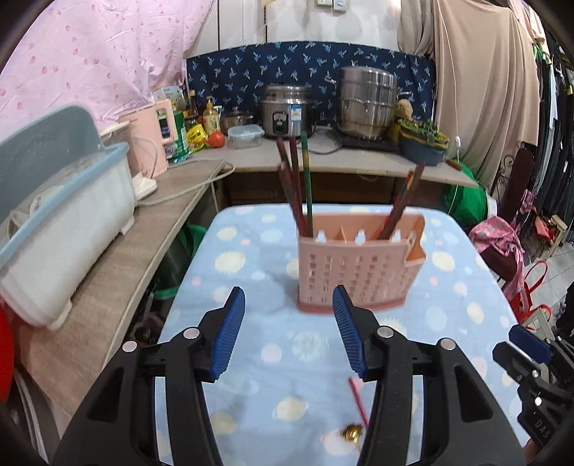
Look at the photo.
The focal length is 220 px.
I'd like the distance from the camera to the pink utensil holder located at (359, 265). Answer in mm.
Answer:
260mm.
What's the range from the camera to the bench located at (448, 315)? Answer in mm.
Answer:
It's 290mm away.
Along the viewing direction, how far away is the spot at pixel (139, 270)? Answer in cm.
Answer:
Looks like 31.3cm.
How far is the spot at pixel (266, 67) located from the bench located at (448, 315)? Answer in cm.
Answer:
Somewhere around 128.8cm.
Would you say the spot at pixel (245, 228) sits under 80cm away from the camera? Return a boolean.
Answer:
True
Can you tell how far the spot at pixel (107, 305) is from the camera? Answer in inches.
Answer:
Roughly 9.8in.
